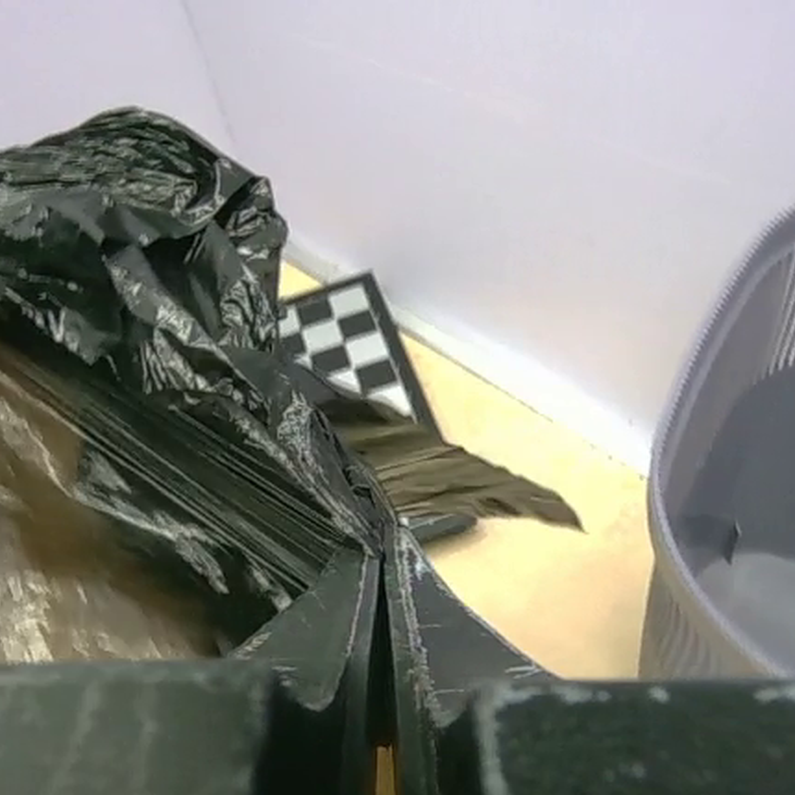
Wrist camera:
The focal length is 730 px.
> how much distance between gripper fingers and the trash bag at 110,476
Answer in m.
0.064 m
